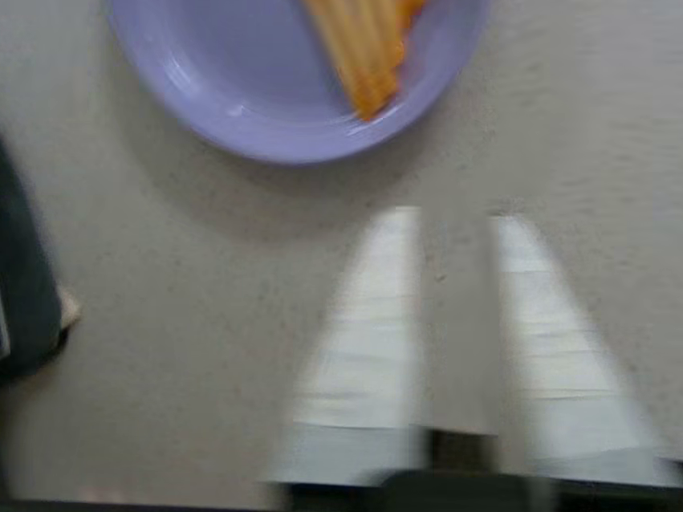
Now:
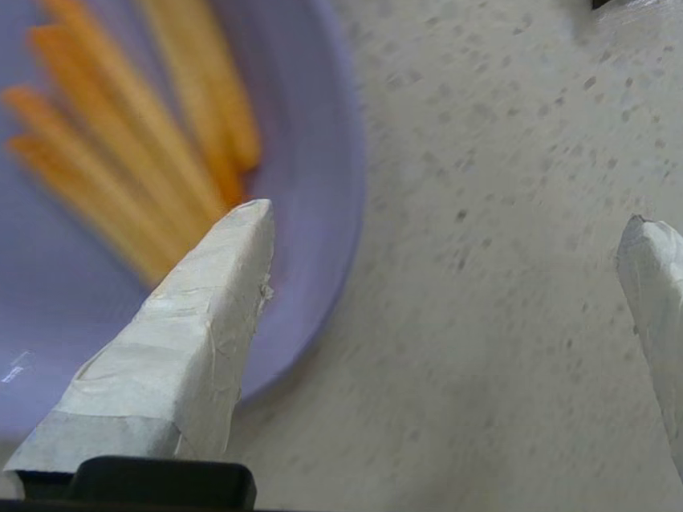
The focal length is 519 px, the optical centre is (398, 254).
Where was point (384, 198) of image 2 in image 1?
[488, 44]
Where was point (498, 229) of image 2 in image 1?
[554, 79]
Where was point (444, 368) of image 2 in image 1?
[498, 182]
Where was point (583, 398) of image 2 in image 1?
[591, 227]
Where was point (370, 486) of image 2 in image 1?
[422, 280]
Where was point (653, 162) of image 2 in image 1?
[658, 48]
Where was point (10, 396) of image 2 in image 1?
[226, 122]
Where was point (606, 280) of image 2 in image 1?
[618, 128]
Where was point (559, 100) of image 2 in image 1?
out of view
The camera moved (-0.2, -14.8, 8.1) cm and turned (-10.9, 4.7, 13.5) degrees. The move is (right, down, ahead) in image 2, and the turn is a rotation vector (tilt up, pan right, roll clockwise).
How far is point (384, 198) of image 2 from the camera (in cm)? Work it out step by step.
In image 1: (488, 44)
Lens distortion: small
With the camera's turn undone = (488, 44) rotated by (10.9, -4.7, -13.5) degrees = (383, -92)
Shift in y = -92 - 198 = -290 px
Pixels from centre = -92 - 254 = -346 px
Depth = (focal length * move down - pixels from centre * move ahead) / shift = (519 * (-14.8) - (-346) * 8.1) / (-290) = (-7681.2 - (-2802.6)) / (-290) = -4878.6 / (-290) = 16.8 cm
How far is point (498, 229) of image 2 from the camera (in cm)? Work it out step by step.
In image 1: (554, 79)
Lens distortion: small
With the camera's turn undone = (554, 79) rotated by (10.9, -4.7, -13.5) degrees = (461, -65)
Shift in y = -65 - 229 = -294 px
Pixels from centre = -65 - 254 = -319 px
Depth = (focal length * move down - pixels from centre * move ahead) / shift = (519 * (-14.8) - (-319) * 8.1) / (-294) = (-7681.2 - (-2583.9)) / (-294) = -5097.3 / (-294) = 17.3 cm
